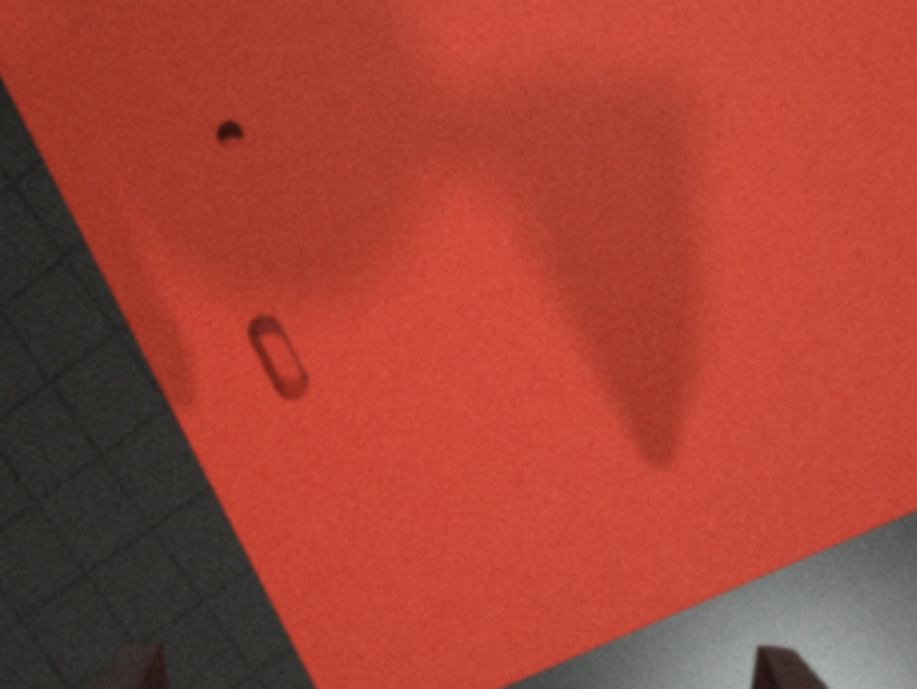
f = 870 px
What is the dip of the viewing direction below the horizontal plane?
80 degrees
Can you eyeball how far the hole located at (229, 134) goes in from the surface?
0.3 cm
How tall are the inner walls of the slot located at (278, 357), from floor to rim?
0.5 cm
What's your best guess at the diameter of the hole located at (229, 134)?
0.5 cm
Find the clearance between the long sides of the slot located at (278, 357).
0.7 cm
